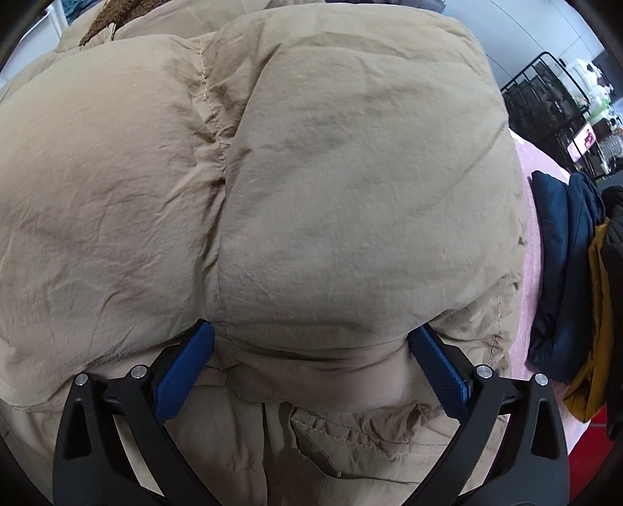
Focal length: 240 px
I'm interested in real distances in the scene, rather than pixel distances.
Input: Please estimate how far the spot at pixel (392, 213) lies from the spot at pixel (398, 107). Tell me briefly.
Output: My estimate is 4.2cm.
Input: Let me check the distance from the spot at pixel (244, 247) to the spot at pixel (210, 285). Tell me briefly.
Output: 2.9cm or so.
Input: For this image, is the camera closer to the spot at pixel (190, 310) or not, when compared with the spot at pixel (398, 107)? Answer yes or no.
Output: No
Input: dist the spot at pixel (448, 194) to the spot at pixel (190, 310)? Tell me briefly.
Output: approx 11.7cm
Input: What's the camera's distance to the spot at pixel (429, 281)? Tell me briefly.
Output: Depth: 8.2cm.
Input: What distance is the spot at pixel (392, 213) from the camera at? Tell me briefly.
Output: That's 7.7cm.
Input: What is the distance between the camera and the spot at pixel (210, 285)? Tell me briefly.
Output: Its depth is about 9.7cm.
